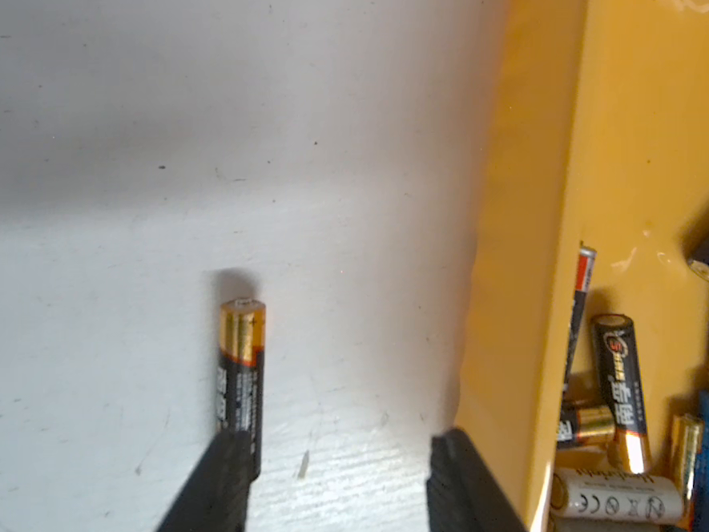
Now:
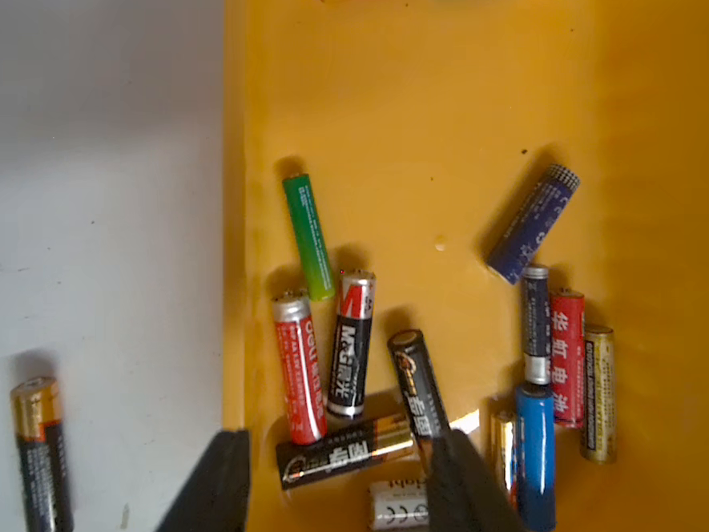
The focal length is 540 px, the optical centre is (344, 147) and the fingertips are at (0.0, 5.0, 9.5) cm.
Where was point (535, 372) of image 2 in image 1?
out of view
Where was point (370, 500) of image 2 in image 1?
[560, 484]
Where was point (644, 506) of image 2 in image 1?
out of view
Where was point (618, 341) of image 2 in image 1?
out of view
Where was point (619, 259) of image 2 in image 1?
out of view
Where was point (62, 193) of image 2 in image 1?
[290, 108]
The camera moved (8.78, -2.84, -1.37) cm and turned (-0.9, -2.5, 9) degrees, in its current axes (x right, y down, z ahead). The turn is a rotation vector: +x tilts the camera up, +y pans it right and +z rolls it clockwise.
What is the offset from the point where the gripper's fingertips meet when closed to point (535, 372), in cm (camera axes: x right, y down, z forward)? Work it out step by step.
In image 1: out of view, so can't triangulate
Depth by eye ≈ 20.8 cm
Right of the camera ≈ 7.4 cm
Down from the camera ≈ 8.1 cm
Offset = (right, down, depth) − fingertips = (7.4, 8.1, 20.8) − (0.0, 5.0, 9.5) = (7.4, 3.1, 11.3) cm
Between the fingers? no
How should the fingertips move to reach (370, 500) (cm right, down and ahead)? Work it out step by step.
In image 1: (560, 484)
Lens distortion: small
Without the rotation = (560, 484) rotated by (0.9, 2.5, -9) degrees = (636, 439)
Disparity in x = 636 − 370 = 266 px
Pixels from centre = 636 − 344 = 292 px
Depth = (focal length × move right − pixels from centre × move ahead) ÷ disparity = (540 × 8.78 − 292 × (-1.37)) ÷ 266 = (4741.2 − (-400.04)) ÷ 266 = 5141.24 ÷ 266 = 19.3 cm
Right of the camera ≈ 0.9 cm
Down from the camera ≈ 11.8 cm
Offset = (right, down, depth) − fingertips = (0.9, 11.8, 19.3) − (0.0, 5.0, 9.5) = (0.9, 6.8, 9.8) cm
Between the fingers? no
